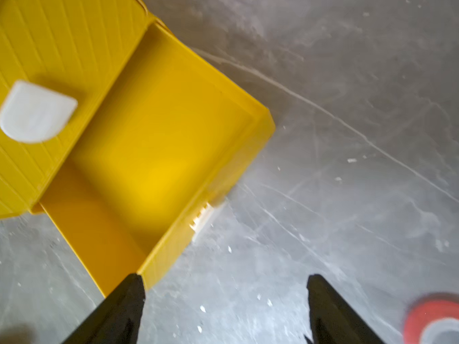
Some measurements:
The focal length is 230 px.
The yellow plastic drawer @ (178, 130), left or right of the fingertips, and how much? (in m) left 0.045
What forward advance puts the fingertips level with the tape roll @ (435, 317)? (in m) 0.032
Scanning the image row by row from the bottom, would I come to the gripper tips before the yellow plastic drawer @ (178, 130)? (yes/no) Yes.
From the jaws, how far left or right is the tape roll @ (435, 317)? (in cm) right 14.6
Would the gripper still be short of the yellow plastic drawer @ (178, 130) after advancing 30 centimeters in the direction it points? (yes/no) No.
